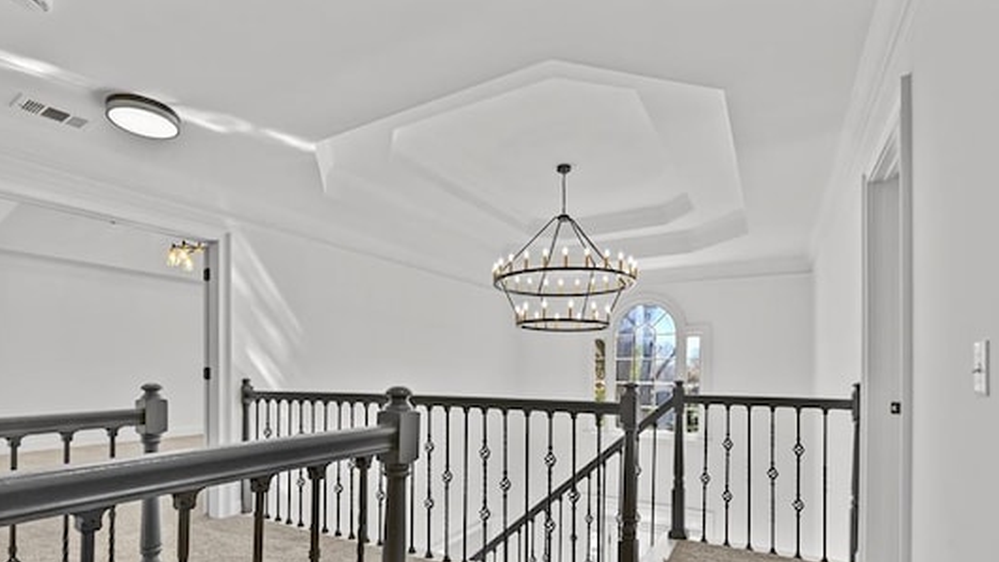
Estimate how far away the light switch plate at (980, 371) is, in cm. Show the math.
Edges: (980, 340), (980, 396)
Actual size ≈ 13.0 cm
Size in pixels = 396 - 340 = 56 px
Focal length ≈ 570 px
Depth = focal length * actual size / size in pixels = 570 * 13.0 / 56 = 132.3 cm
